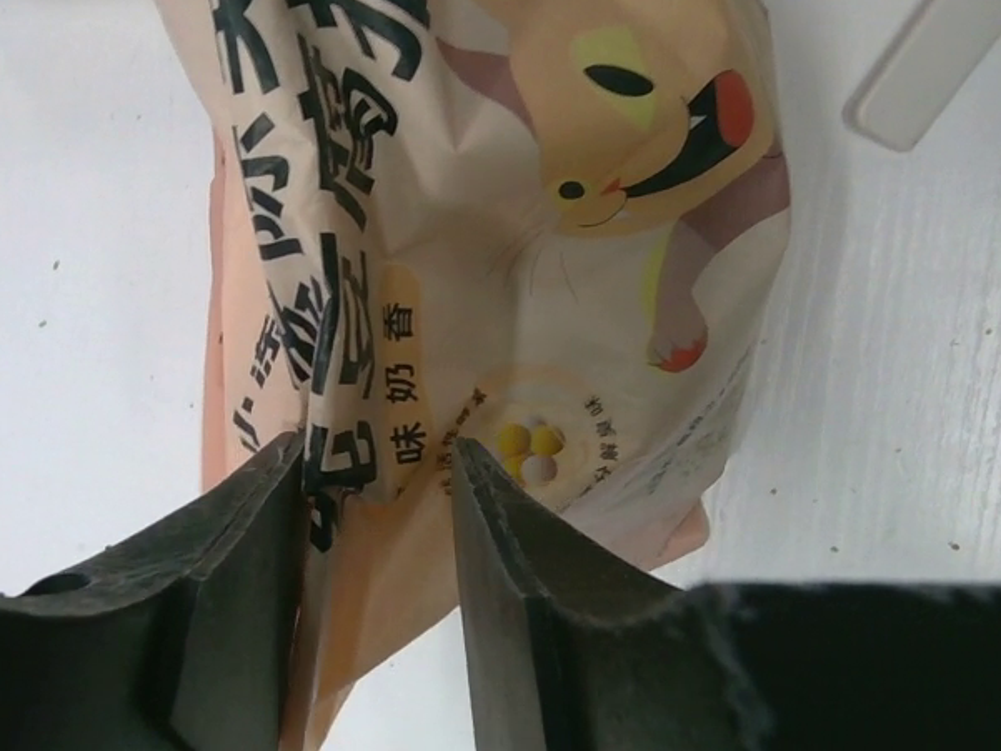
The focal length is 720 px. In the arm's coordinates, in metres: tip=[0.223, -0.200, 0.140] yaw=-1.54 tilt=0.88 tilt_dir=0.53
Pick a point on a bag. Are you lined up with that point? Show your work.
Bag: at (503, 190)
Where the gripper would land if lowered straight down: (581, 365)
Offset right in the image ≈ 0.025 m, ignoring height (the point only appears left of the landing spot because of the viewpoint)
Offset up in the image ≈ 0.050 m
Image right, in the arm's axes = (cos(yaw), sin(yaw)) = (cos(-1.54), sin(-1.54)) = (0.031, -1.000)
Image up, in the arm's axes = (-sin(yaw), cos(yaw)) = (1.000, 0.031)
Move = offset right · image right + offset up · image up = 0.025 · (0.031, -1.000) + 0.050 · (1.000, 0.031) = (0.051, -0.023) m
New position = tip + move = (0.223, -0.200) + (0.051, -0.023) = (0.274, -0.223) m
Length of the move = √(0.051² + (-0.023)²) = 0.056 m
Lined up (within 0.02 m)? 0.056 ≥ 0.02, so no
